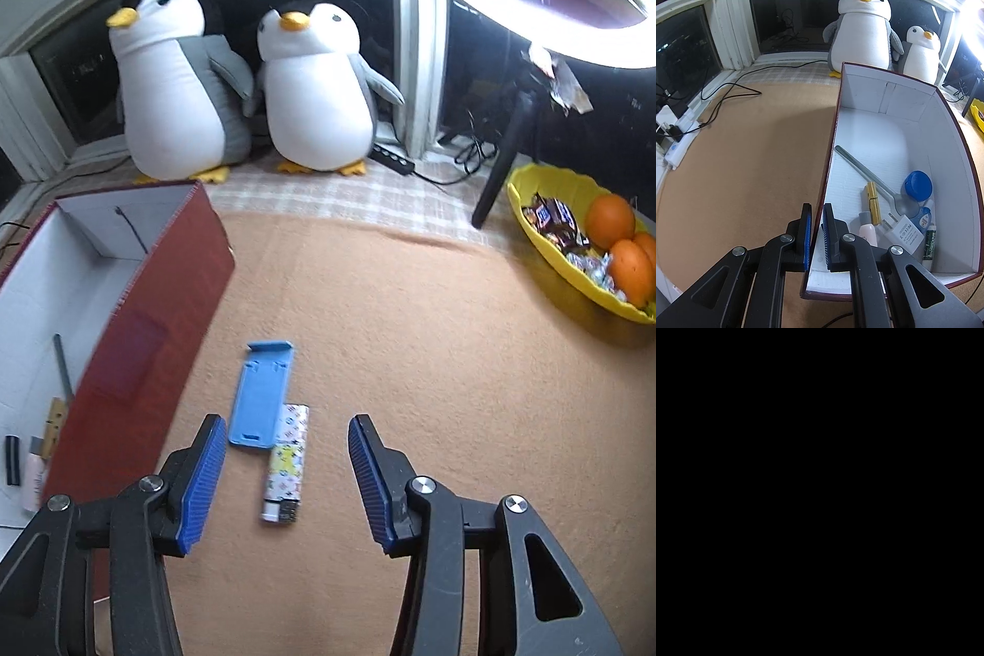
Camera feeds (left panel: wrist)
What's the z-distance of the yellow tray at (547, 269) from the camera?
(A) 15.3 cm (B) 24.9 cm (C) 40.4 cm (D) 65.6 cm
(B) 24.9 cm
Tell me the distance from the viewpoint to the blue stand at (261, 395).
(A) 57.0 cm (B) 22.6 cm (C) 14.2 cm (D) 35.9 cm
(B) 22.6 cm
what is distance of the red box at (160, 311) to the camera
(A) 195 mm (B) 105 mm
(A) 195 mm
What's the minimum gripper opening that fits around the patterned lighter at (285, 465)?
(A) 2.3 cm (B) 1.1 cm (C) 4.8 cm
(A) 2.3 cm
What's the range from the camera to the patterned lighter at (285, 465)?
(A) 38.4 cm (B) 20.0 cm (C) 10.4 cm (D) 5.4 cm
(B) 20.0 cm
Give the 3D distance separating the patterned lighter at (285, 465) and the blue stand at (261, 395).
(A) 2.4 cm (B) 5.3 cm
(B) 5.3 cm
